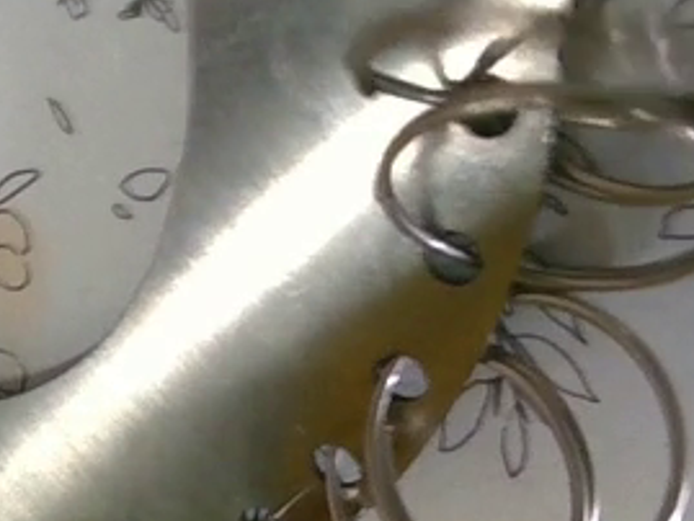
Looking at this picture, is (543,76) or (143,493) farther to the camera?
(143,493)

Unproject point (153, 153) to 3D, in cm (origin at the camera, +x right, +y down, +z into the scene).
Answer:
(-1.6, -0.9, 8.4)

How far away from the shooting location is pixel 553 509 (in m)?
0.08

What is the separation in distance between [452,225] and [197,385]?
0.097 feet

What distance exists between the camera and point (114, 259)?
0.296ft

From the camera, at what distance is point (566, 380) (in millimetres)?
78

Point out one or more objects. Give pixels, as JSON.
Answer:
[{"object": "keyring", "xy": [677, 455]}]

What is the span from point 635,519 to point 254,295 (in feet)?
0.11

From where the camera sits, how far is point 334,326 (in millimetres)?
81

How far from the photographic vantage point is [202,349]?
0.09m

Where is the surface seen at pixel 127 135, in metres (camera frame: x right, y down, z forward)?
(-0.019, -0.011, 0.084)

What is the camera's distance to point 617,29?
0.07 metres

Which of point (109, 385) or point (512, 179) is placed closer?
point (512, 179)

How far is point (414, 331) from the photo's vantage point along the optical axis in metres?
0.08

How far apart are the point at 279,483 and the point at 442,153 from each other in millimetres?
35

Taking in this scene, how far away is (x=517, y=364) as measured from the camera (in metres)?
0.08
